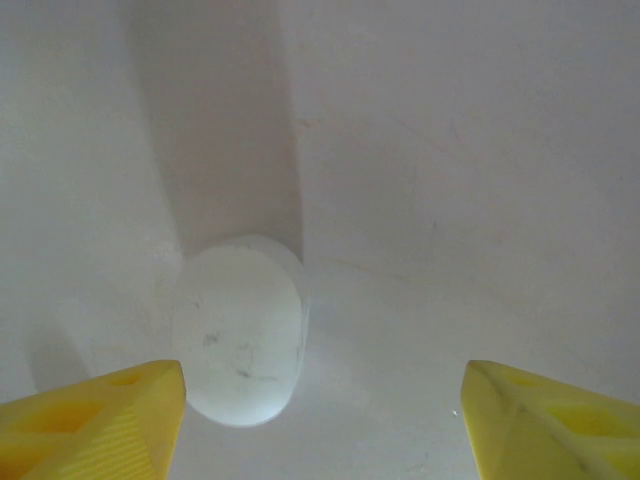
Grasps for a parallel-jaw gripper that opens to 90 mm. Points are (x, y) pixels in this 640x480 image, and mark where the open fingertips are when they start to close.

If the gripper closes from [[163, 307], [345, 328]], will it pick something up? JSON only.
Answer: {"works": true}

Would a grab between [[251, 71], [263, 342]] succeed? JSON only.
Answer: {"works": false, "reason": "finger_hits_object"}

